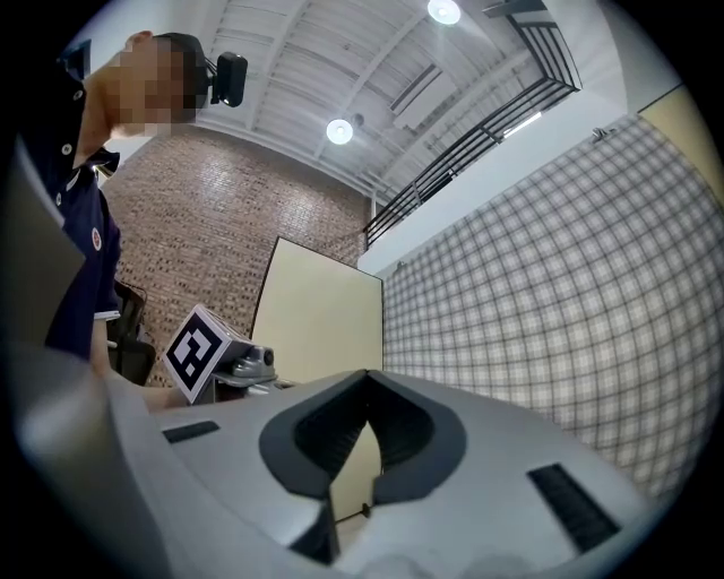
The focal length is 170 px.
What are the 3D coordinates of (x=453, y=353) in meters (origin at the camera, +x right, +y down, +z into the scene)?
(0.405, 0.292, 0.686)

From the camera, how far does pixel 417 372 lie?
2.748 feet

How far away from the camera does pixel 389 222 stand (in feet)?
10.593

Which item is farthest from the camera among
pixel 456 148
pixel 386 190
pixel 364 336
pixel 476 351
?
pixel 386 190

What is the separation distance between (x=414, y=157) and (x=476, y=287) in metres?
4.308

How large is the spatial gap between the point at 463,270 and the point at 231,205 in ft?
10.985

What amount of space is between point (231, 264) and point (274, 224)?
1009 mm

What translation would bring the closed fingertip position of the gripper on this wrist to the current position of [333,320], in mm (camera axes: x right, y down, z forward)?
(-170, 143, 908)

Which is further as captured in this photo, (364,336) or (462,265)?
(364,336)

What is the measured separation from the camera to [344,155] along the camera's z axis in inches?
141.36

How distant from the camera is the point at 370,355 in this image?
3.552ft

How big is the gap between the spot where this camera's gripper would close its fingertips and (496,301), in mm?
696

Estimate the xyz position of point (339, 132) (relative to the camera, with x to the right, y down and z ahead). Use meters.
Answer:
(-0.471, -3.265, 2.848)

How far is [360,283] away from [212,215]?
272.8 centimetres

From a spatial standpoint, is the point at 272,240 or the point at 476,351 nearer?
the point at 476,351

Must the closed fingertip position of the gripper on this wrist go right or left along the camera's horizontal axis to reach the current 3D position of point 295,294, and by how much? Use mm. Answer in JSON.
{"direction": "left", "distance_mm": 368}

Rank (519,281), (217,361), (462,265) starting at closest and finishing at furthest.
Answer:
(217,361) → (519,281) → (462,265)

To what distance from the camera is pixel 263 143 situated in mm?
3080

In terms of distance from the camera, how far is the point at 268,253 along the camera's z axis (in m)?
2.436

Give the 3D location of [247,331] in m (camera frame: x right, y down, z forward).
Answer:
(-1.497, 0.569, 1.946)

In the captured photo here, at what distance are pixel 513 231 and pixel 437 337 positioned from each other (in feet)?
1.924

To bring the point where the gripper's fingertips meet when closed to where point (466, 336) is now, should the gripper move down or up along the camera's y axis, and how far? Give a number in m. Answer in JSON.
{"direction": "down", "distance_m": 0.152}

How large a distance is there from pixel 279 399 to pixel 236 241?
2.934m

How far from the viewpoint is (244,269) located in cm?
216.3

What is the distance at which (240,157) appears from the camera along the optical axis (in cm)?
262.8

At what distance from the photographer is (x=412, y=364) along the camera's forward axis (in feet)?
2.924
